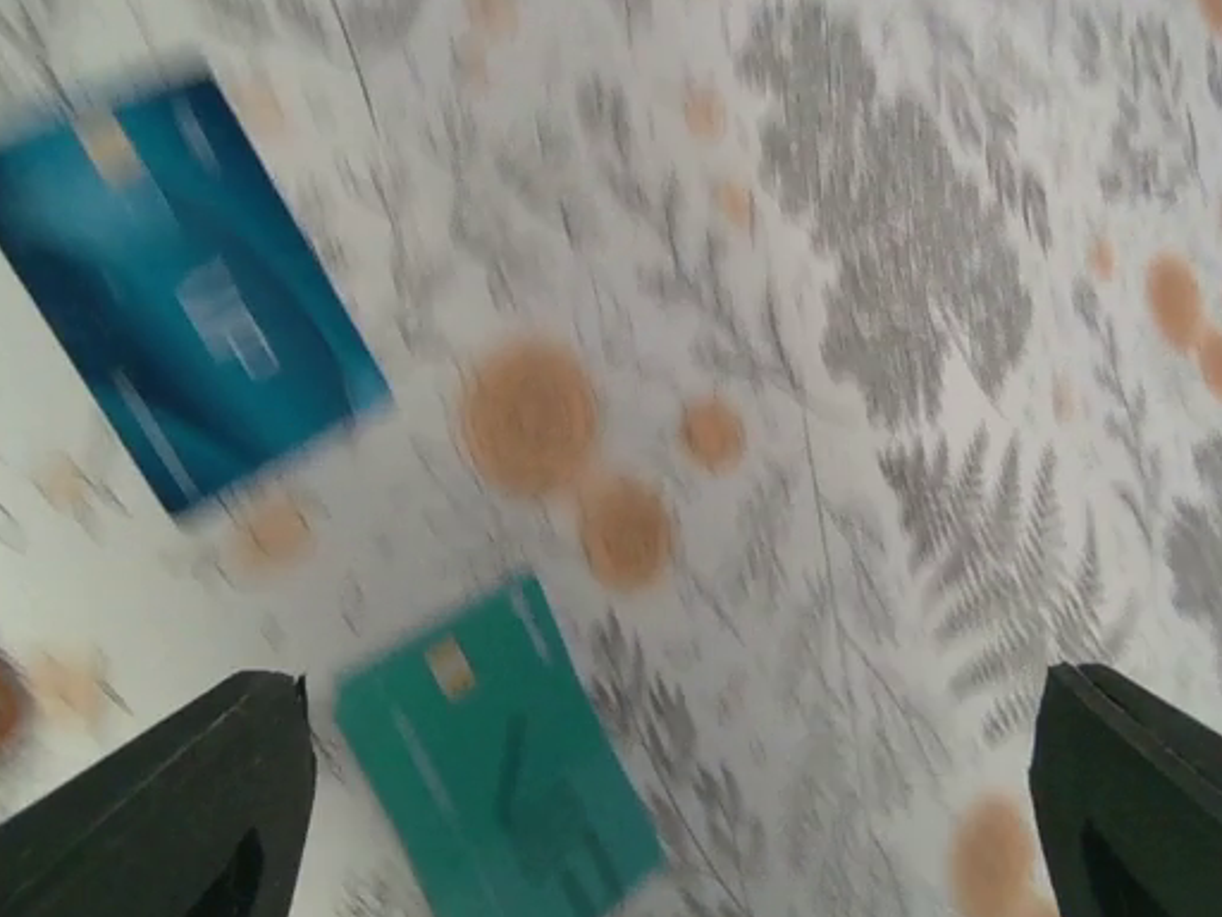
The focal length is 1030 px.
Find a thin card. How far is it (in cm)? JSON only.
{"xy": [146, 232], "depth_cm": 21.0}
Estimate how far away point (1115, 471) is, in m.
0.391
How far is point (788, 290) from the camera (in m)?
0.308
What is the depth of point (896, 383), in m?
0.329
